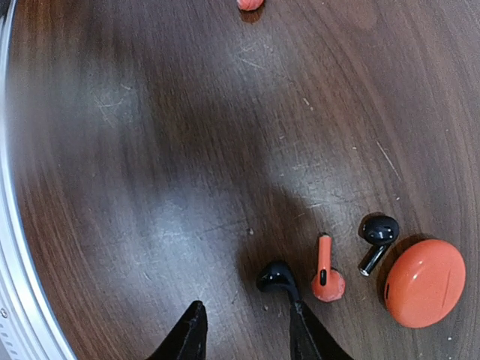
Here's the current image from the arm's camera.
[request] If a wipe transition reveals the image starting from the left edge, is the gripper revealed before or after the black earbud at column 380, row 230?
[reply] before
[request] With pixel columns counted from the left edge, is the centre column minus the black earbud at column 380, row 230's column negative or positive?
[reply] negative
